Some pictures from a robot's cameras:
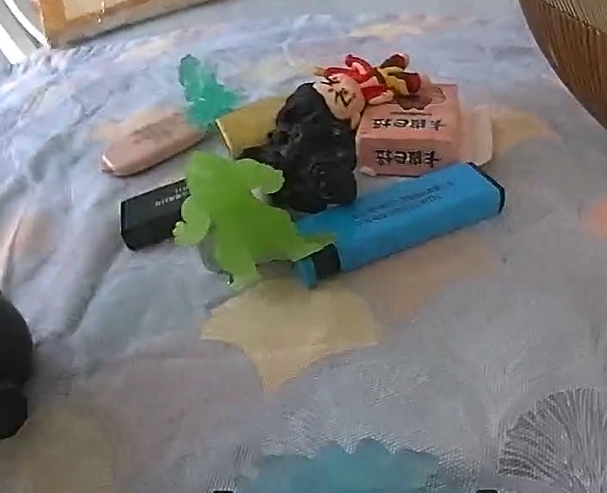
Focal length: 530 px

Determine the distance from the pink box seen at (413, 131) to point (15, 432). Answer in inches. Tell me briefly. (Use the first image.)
Close to 7.1 in.
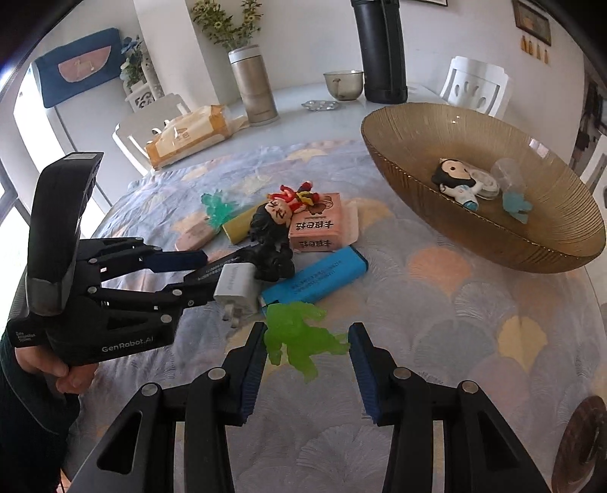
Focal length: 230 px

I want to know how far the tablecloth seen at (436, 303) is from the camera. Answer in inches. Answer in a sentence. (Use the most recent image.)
It's 5.6 in away.
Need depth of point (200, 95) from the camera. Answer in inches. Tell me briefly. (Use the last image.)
Estimated at 26.0 in.
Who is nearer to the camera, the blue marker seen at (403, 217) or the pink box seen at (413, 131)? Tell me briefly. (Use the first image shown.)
the blue marker
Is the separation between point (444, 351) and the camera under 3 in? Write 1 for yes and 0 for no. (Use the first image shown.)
0
